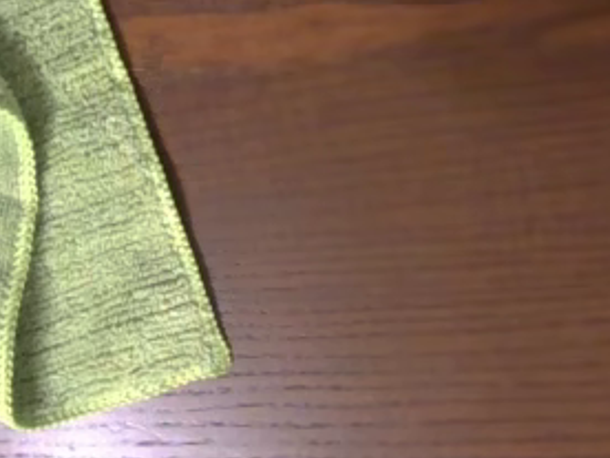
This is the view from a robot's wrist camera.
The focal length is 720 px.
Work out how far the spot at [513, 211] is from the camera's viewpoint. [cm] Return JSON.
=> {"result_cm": 20.6}
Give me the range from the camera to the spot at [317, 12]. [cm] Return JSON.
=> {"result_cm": 20.0}
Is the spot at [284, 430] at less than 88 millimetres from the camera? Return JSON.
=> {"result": false}
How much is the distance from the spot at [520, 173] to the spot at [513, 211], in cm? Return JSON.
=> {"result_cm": 1.0}
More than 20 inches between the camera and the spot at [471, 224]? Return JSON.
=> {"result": false}
